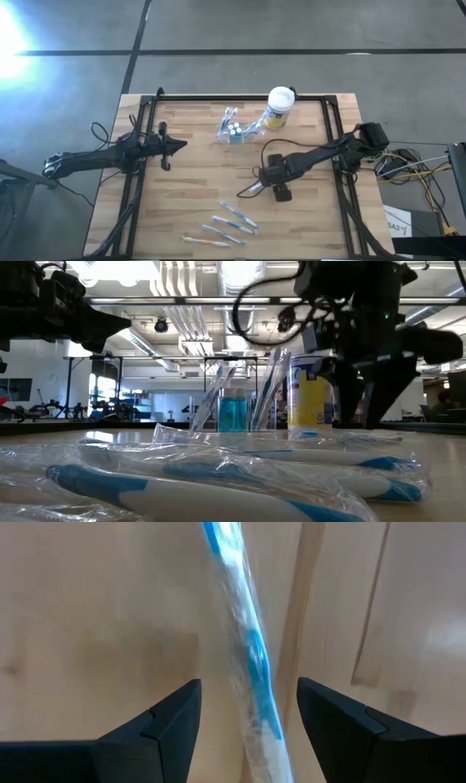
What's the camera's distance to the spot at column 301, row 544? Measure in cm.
12
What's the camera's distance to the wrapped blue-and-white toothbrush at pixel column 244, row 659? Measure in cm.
13
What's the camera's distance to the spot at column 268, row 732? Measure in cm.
14
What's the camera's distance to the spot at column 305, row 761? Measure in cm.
14
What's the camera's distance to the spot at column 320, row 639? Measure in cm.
13
